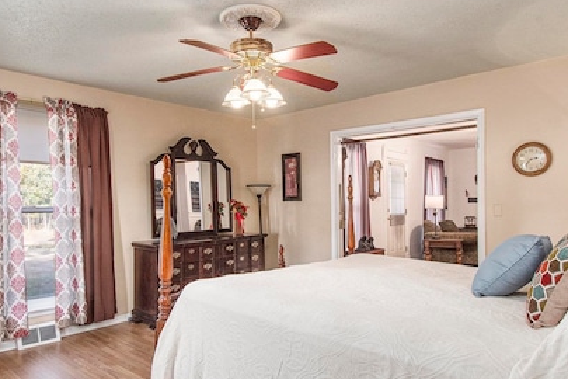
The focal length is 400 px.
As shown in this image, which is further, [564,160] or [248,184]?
[248,184]

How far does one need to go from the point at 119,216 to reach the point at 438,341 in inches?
149

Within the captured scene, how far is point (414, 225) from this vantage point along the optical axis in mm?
8083

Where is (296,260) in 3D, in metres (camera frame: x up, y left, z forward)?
(-0.97, -0.17, 5.44)

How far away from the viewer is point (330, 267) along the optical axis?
2932mm

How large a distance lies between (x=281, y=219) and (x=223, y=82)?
2252 millimetres

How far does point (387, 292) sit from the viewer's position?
2.14 m

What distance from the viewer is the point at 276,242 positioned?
222 inches

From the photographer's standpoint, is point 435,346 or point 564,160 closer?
point 435,346

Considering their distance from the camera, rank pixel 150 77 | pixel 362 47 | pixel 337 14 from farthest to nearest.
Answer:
pixel 150 77 → pixel 362 47 → pixel 337 14

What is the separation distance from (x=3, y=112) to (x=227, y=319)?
3.00m

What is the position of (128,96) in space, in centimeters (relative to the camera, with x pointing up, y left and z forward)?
(102, 172, 445)

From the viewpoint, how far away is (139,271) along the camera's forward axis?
14.2ft

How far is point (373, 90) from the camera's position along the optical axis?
4404 mm

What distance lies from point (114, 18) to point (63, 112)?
1.71 meters

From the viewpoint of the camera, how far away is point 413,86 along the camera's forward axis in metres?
4.28

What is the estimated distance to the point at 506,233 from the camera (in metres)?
3.75

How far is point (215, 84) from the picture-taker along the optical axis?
4064 mm

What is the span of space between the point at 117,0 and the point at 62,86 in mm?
2015

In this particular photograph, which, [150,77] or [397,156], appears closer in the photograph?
[150,77]

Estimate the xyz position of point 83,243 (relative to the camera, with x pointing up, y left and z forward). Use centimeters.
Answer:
(-54, 199, 393)

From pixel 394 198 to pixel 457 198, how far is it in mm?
2421

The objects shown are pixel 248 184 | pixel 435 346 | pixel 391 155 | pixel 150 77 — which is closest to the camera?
pixel 435 346
